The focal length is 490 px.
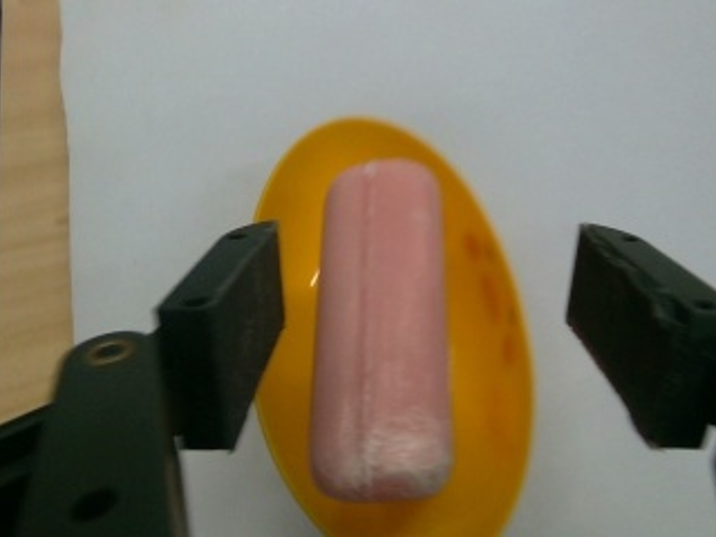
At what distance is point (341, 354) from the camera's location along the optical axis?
9.9cm

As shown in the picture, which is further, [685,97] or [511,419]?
[685,97]

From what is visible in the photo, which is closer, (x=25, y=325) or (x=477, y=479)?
(x=477, y=479)

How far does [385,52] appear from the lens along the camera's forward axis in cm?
24.4

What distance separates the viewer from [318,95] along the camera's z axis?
0.768 feet

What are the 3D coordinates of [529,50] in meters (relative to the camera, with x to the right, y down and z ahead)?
(0.088, -0.112, 0.243)

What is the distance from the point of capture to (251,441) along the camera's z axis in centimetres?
16.8

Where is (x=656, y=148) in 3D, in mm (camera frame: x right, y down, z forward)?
(138, -55, 213)

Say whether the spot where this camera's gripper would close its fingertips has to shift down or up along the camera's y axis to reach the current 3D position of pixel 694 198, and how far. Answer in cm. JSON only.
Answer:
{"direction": "up", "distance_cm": 2.6}

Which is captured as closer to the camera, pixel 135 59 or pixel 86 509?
pixel 86 509

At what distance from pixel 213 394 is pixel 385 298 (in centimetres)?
4.0

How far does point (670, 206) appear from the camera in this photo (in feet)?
0.653

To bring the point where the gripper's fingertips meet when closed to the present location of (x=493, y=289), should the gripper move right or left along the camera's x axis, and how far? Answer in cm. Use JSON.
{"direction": "right", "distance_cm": 2.6}

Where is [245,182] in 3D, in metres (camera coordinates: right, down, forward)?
(-0.048, -0.037, 0.215)

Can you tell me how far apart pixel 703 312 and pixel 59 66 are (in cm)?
29.4

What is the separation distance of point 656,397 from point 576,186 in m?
0.152

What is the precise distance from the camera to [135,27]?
0.259m

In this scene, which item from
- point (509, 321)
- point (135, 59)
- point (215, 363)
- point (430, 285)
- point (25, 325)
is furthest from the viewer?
point (135, 59)

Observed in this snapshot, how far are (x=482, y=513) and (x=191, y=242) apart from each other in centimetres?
15.1

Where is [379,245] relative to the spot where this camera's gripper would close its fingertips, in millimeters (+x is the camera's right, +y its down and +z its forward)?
(-8, -1, 0)

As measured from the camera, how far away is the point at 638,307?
0.256 feet

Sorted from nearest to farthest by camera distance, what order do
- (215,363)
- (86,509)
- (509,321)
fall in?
(86,509) < (215,363) < (509,321)

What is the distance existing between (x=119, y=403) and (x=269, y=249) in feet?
0.135

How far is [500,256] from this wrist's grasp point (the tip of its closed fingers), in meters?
0.038

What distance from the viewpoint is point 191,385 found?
0.077 metres

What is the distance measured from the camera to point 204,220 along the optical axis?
208 millimetres

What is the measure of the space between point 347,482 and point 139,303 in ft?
0.444
